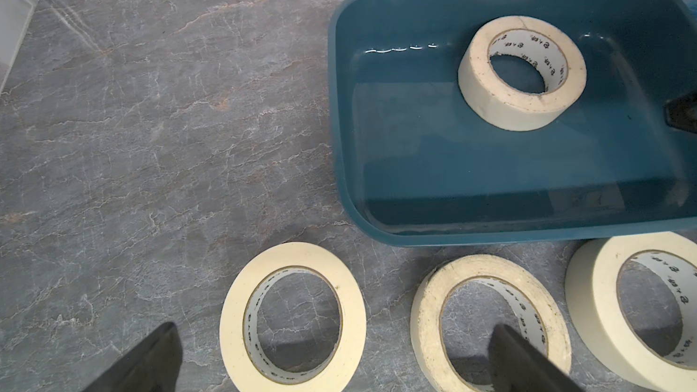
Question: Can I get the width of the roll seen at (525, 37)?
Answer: 11.8 cm

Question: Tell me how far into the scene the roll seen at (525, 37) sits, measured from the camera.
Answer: 34.4 cm

